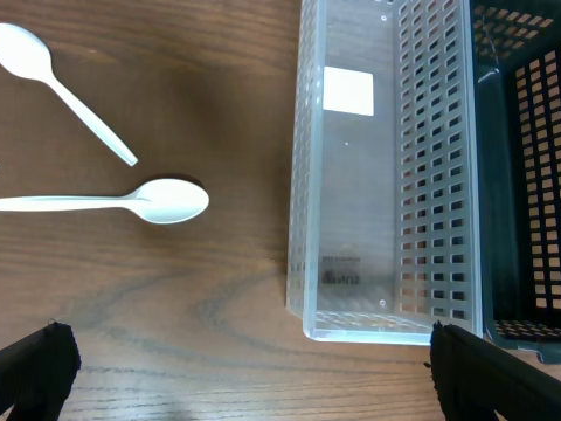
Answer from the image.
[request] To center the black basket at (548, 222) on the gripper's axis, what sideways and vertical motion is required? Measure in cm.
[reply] 27.7 cm to the right, 9.0 cm down.
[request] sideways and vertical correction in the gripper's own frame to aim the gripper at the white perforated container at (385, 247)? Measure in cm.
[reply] 12.6 cm to the right, 11.3 cm down.
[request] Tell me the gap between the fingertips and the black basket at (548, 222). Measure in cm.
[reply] 37.6 cm.
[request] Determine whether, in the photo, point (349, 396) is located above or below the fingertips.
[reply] Below.
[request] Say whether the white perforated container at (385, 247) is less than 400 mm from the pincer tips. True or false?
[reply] True.
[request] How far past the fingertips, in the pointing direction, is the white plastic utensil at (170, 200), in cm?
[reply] 21.5 cm.
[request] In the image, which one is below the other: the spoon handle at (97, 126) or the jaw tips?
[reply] The jaw tips.
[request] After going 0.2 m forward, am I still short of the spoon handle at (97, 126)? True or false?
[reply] True.
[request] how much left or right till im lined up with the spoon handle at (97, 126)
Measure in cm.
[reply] 12.8 cm to the left.
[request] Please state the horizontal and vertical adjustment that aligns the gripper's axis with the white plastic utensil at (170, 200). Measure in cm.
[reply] 6.5 cm to the left, 5.8 cm down.
